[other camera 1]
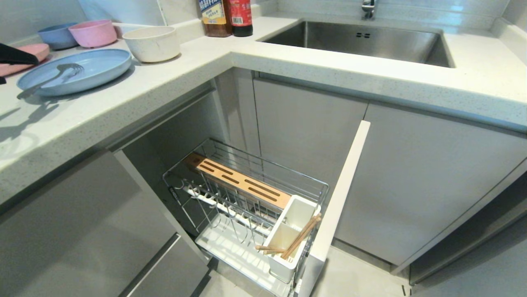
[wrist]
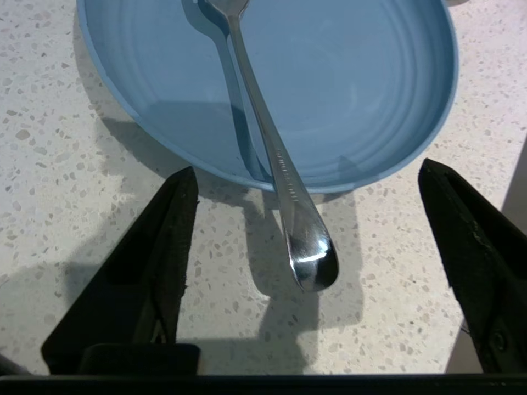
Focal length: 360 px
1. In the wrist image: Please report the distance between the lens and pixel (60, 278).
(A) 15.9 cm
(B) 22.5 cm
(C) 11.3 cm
A
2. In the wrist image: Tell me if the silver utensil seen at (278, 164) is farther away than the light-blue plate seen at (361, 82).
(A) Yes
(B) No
B
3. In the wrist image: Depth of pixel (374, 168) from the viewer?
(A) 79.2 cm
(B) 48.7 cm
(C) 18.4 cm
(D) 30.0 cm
C
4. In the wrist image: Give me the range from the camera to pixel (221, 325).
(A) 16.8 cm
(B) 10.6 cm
A
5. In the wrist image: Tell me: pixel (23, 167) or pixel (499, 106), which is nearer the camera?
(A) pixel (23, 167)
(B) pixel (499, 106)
A
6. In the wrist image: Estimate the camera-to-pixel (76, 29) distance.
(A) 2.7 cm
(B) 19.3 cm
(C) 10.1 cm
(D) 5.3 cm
B
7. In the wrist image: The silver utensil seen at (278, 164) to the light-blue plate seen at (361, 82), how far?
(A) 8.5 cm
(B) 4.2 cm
A
